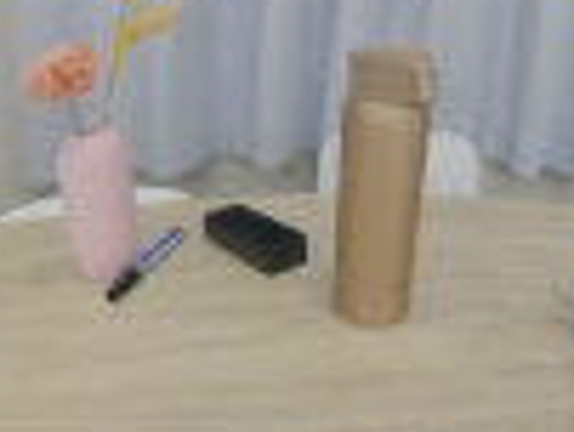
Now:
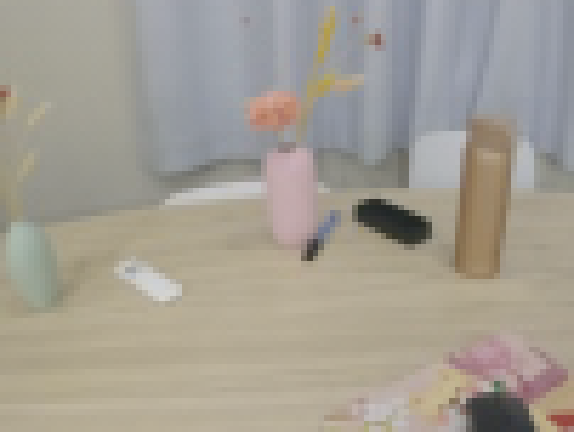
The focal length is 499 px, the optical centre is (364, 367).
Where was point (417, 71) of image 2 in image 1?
[332, 54]
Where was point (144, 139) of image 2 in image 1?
[17, 147]
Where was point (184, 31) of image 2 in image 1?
[61, 16]
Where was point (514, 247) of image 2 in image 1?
[438, 274]
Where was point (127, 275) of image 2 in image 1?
out of view
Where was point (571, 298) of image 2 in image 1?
[528, 358]
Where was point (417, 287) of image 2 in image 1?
[265, 343]
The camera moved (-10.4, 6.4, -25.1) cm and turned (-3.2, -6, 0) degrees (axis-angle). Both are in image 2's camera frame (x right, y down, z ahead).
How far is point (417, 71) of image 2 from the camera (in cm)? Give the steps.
Match in image 1: (332, 54)
Lens distortion: too large to triangulate
Depth by eye ≈ 103.0 cm
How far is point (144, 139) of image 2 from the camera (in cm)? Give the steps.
Match in image 1: (17, 147)
Lens distortion: too large to triangulate
Depth by eye ≈ 109.5 cm
